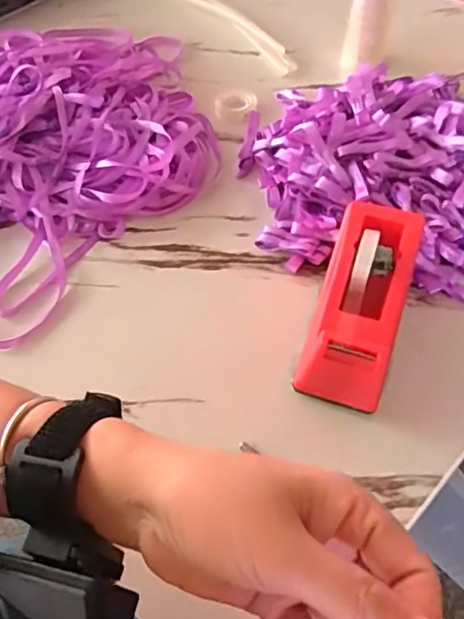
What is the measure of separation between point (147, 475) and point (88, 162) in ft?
1.28

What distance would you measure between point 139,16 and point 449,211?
53.1cm

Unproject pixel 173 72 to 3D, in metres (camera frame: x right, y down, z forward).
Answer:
(-0.078, -0.294, 0.662)

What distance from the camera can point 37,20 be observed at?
753 mm

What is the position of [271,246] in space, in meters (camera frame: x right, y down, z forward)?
(0.031, -0.058, 0.500)

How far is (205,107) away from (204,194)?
15.3cm

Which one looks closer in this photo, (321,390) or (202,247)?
(321,390)

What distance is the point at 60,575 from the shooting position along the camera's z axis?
0.688 ft

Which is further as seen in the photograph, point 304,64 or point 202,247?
point 304,64

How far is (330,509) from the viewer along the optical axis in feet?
0.66

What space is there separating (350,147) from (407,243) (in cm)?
13.3

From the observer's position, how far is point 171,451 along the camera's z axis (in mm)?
207

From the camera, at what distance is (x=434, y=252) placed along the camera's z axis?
19.31 inches

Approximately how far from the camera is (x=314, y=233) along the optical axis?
0.50 meters

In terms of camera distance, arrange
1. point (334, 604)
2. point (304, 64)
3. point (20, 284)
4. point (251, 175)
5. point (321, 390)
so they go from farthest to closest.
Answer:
1. point (304, 64)
2. point (251, 175)
3. point (20, 284)
4. point (321, 390)
5. point (334, 604)

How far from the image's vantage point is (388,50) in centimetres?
67.4

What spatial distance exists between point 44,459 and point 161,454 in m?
0.05

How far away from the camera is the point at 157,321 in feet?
1.56

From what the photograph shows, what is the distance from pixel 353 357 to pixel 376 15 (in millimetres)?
452

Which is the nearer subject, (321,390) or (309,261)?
(321,390)

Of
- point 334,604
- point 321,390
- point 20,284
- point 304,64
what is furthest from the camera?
point 304,64

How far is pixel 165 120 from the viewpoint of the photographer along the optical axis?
1.899ft

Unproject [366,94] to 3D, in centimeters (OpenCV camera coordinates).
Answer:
(13.2, -22.2, 58.0)
